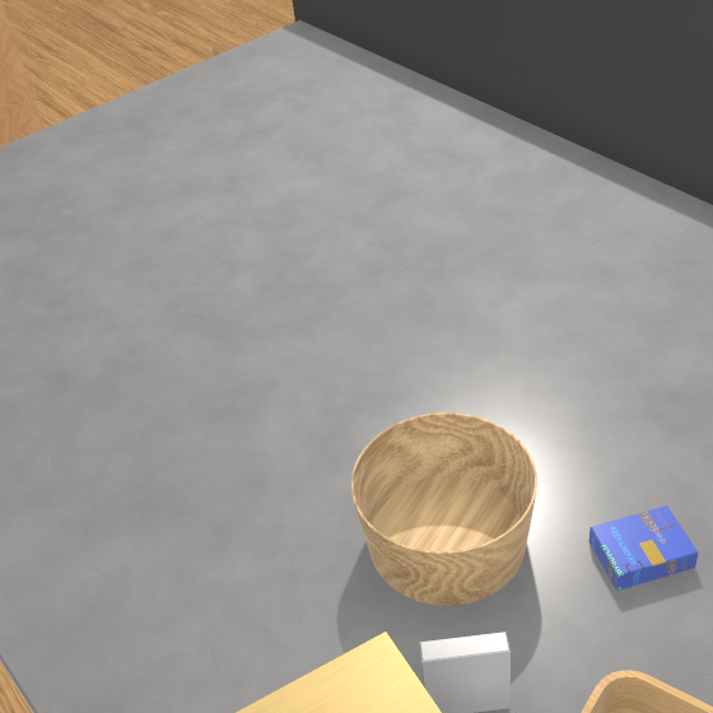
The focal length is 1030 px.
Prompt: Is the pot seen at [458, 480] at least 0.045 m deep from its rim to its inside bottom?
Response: yes

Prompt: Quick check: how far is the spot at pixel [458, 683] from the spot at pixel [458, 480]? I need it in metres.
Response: 0.195

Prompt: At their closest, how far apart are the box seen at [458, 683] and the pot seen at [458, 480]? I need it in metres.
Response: 0.061

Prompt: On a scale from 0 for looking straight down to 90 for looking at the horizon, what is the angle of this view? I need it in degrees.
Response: 49

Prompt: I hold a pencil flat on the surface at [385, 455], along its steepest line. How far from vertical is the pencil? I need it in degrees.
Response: 6

